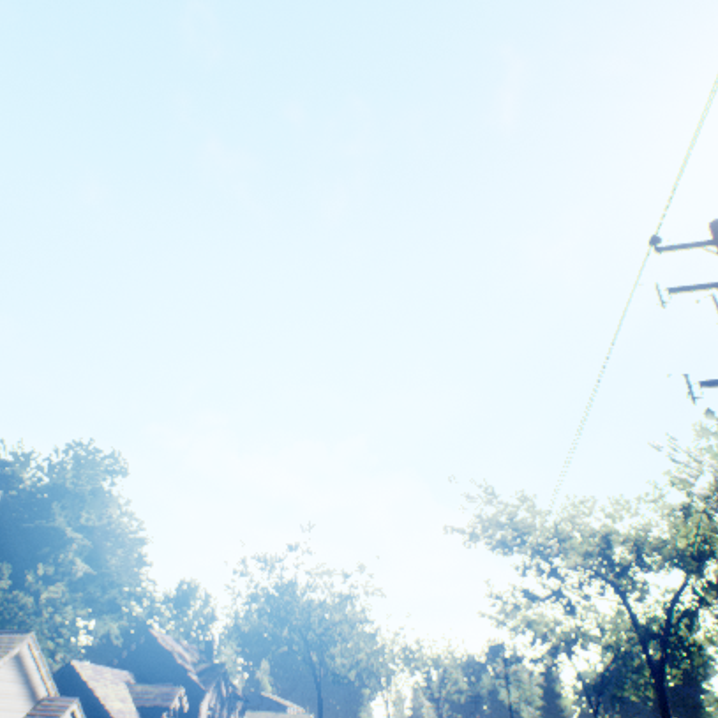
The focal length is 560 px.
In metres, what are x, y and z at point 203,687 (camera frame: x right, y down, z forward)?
(-12.03, 25.44, 39.12)

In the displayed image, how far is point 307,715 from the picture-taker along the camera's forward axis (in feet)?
223

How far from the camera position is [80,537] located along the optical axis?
58601mm

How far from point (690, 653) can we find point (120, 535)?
213 ft

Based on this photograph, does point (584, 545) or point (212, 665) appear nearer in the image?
point (584, 545)

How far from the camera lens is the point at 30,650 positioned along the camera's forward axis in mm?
22124

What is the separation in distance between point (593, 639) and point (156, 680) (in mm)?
39144

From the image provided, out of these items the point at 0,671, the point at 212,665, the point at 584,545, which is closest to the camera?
the point at 0,671

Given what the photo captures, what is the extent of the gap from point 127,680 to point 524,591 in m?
28.4

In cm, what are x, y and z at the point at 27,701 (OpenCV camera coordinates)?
(-1477, 1526, 2149)

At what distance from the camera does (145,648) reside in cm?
4135

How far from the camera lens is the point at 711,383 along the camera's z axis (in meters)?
8.58

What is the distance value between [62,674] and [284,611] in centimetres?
2696

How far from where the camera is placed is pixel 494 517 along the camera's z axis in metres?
31.4

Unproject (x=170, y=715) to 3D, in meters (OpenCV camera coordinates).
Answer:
(-12.90, 24.39, 34.03)

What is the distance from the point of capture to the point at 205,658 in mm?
48045

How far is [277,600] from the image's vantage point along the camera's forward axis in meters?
54.0

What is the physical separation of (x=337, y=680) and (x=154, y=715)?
2694cm

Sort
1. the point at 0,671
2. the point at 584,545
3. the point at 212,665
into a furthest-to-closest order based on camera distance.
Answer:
1. the point at 212,665
2. the point at 584,545
3. the point at 0,671

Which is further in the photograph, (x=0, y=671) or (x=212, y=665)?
(x=212, y=665)

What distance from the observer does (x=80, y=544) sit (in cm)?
6131

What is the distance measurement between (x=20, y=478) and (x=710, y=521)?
74973mm

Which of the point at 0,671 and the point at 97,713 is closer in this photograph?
the point at 0,671
